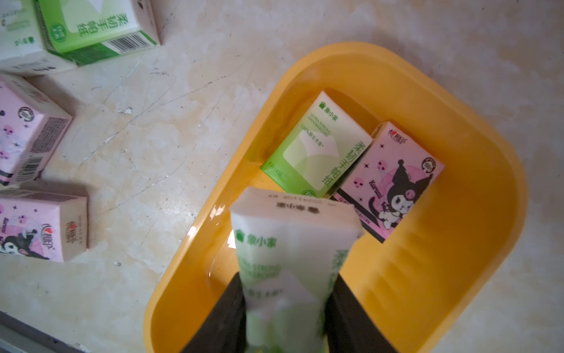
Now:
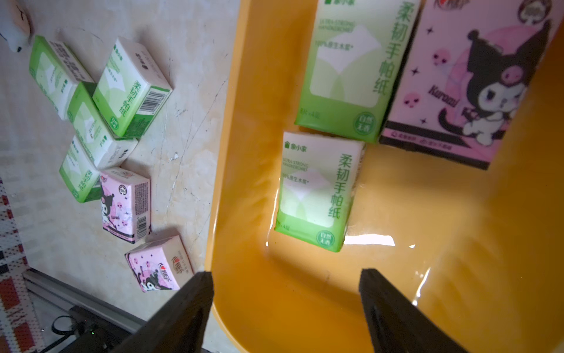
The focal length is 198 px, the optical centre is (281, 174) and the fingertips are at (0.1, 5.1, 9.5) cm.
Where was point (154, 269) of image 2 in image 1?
[30, 229]
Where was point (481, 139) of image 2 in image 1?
[385, 224]
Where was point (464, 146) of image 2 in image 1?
[376, 224]
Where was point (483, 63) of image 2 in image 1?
[400, 181]
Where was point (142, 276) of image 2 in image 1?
[2, 232]
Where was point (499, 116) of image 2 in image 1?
[398, 214]
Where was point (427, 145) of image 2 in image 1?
[358, 215]
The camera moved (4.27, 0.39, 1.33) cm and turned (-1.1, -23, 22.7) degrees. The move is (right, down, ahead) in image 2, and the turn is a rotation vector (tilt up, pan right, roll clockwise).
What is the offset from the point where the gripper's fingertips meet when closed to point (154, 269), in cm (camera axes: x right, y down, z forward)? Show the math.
Match in image 1: (30, 229)
Lens distortion: small
Corrected for the turn = (30, 229) rotated by (1.1, 23, -22.7) degrees = (197, 264)
Parallax in x = 197 − 154 = 43 px
Pixels from centre = 197 − 281 = -84 px
Depth = (focal length × move right − pixels from centre × move ahead) / parallax = (198 × 4.27 − (-84) × 1.33) / 43 = (845.46 − (-111.72)) / 43 = 957.18 / 43 = 22.3 cm
Right of the camera ≈ -14.4 cm
Down from the camera ≈ 10.1 cm
Offset = (right, down, depth) − fingertips = (-14.4, 10.1, 22.3) − (0.1, 5.1, 9.5) = (-14.5, 5.0, 12.8) cm
If I closed now, would that point be between the fingertips? no
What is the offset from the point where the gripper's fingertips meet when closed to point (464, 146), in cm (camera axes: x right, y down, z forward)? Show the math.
Match in image 1: (376, 224)
Lens distortion: small
Corrected for the turn = (376, 224) rotated by (1.1, 23, -22.7) degrees = (522, 163)
Parallax in x = 522 − 464 = 58 px
Pixels from centre = 522 − 281 = 241 px
Depth = (focal length × move right − pixels from centre × move ahead) / parallax = (198 × 4.27 − 241 × 1.33) / 58 = (845.46 − 320.53) / 58 = 524.93 / 58 = 9.1 cm
Right of the camera = (x − centre x) × depth / focal length = (464 − 281) × 9.1 / 198 = 8.4 cm
Down from the camera = (y − centre y) × depth / focal length = (146 − 174) × 9.1 / 198 = -1.3 cm
Offset = (right, down, depth) − fingertips = (8.4, -1.3, 9.1) − (0.1, 5.1, 9.5) = (8.3, -6.4, -0.4) cm
If I closed now, would that point be between the fingertips? no
